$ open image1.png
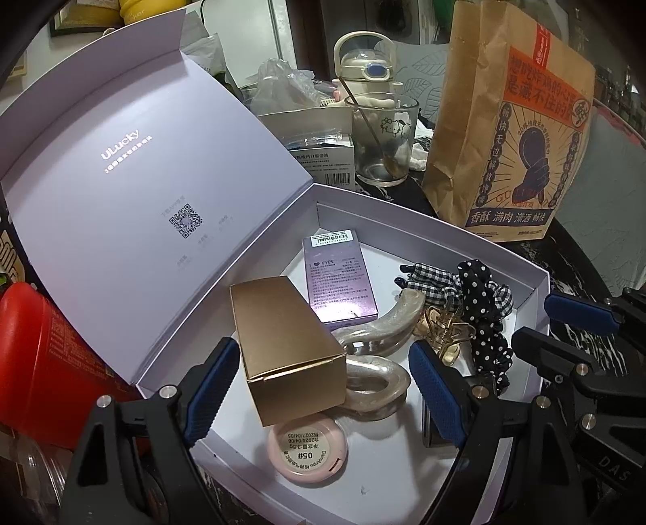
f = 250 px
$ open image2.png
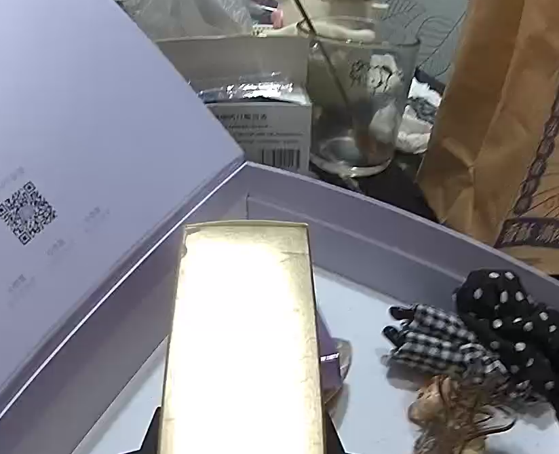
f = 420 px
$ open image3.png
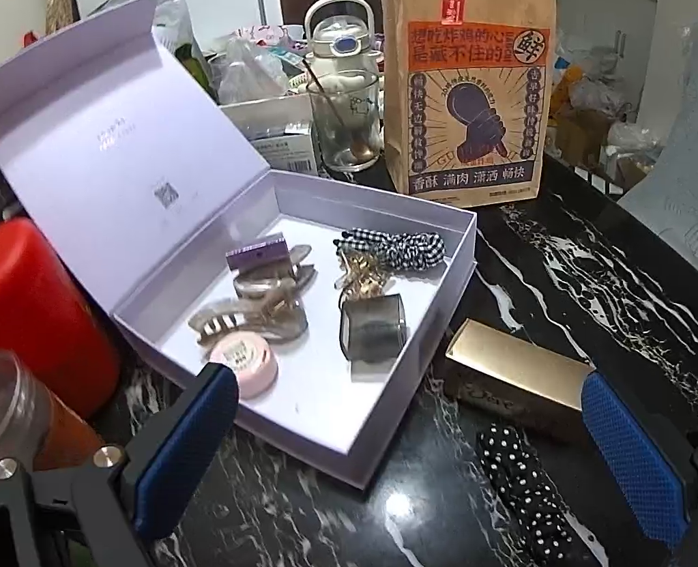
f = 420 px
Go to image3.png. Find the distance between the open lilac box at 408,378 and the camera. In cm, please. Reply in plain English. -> The distance from the camera to the open lilac box at 408,378 is 26.9 centimeters.
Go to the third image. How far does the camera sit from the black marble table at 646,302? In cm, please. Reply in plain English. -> From the lens, the black marble table at 646,302 is about 30.4 centimeters away.
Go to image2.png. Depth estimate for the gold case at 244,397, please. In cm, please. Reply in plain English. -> The camera sees the gold case at 244,397 at a depth of 8.3 centimeters.
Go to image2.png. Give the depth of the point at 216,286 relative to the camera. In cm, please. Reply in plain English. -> The camera sees the point at 216,286 at a depth of 10.3 centimeters.
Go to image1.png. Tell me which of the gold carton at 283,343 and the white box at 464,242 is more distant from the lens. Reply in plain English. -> Between the gold carton at 283,343 and the white box at 464,242, the more distant from the lens is the white box.
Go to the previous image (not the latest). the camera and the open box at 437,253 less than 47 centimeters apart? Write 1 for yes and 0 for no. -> 1
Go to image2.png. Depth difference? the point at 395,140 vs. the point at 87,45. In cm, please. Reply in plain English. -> Seen from the camera, the point at 395,140 lies further off than the point at 87,45 by about 14.2 centimeters.
